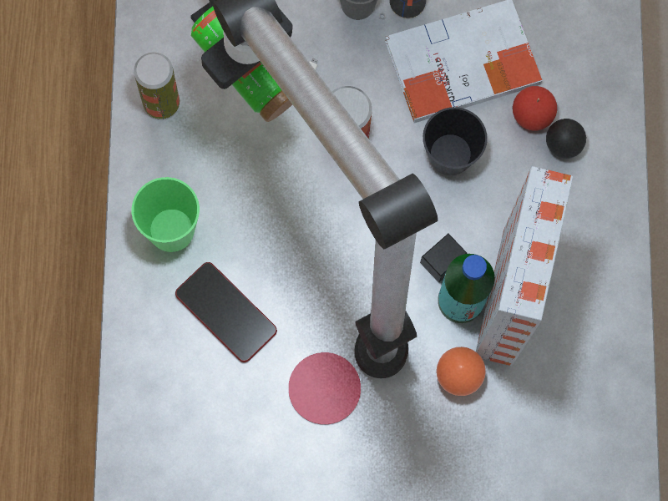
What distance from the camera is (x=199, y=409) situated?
2283 millimetres

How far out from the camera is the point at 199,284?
7.606 feet

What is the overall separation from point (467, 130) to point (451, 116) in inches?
1.45

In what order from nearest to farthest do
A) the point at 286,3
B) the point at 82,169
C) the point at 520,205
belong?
1. the point at 520,205
2. the point at 286,3
3. the point at 82,169

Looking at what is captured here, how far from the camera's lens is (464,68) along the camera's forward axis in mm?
2394

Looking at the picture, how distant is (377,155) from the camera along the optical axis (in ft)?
5.610

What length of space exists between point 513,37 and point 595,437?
58.6 centimetres

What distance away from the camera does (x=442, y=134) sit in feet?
7.798

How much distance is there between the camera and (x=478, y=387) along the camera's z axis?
2256mm

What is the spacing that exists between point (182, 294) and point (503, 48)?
58.0 centimetres

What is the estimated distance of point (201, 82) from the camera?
2.402 meters

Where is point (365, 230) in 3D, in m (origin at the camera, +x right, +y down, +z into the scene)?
(0.044, -0.028, 2.350)

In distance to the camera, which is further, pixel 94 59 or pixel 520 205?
pixel 94 59

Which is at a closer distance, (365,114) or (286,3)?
(365,114)

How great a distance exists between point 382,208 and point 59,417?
1.585 meters

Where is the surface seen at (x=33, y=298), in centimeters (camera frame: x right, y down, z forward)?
(-56.7, 9.1, 315.1)

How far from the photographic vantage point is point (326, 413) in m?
2.280
